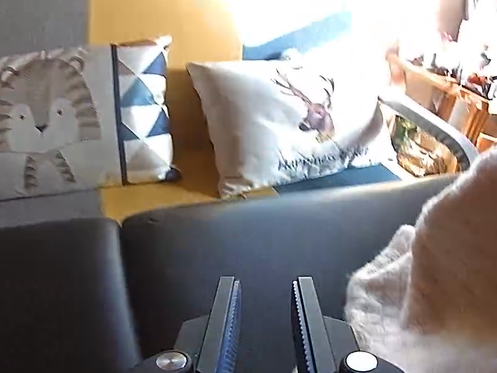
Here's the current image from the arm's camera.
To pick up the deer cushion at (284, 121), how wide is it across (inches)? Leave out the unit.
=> 11.6
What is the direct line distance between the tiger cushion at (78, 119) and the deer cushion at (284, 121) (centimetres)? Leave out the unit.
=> 44.7
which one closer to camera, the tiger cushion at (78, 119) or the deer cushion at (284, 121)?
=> tiger cushion
